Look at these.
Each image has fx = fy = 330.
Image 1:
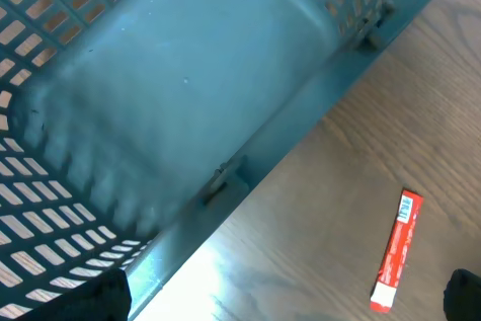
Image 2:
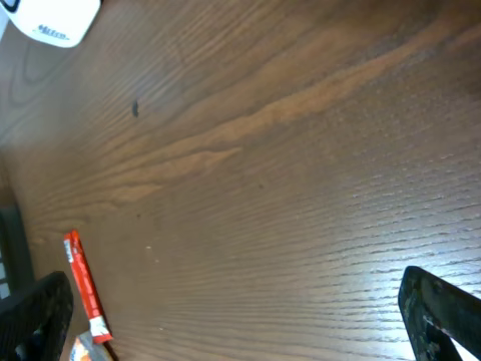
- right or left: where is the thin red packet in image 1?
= right
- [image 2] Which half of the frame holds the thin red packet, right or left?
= left
